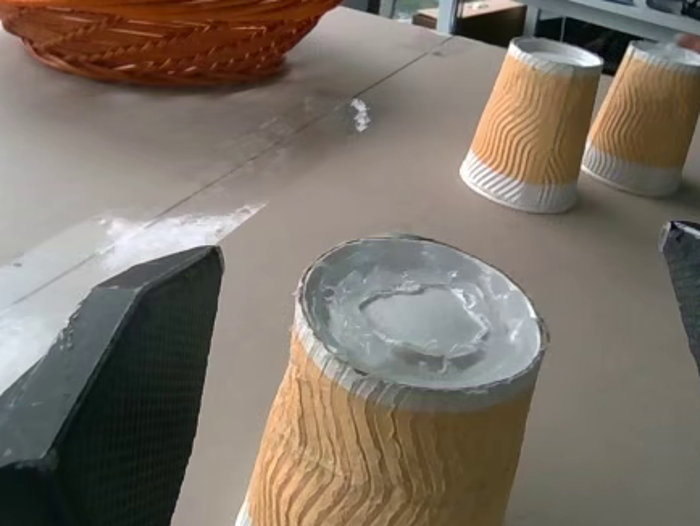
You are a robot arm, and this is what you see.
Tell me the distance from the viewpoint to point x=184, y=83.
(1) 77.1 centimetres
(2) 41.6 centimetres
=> (2)
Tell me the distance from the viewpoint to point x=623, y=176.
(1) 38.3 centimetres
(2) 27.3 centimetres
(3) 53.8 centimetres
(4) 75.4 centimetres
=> (1)
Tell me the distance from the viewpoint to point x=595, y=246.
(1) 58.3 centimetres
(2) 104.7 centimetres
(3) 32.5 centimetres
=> (3)
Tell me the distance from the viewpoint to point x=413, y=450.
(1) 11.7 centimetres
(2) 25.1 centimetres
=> (1)
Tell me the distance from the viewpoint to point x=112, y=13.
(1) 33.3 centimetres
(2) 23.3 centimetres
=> (1)
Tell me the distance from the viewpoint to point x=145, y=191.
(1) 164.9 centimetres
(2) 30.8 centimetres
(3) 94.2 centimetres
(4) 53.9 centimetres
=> (2)
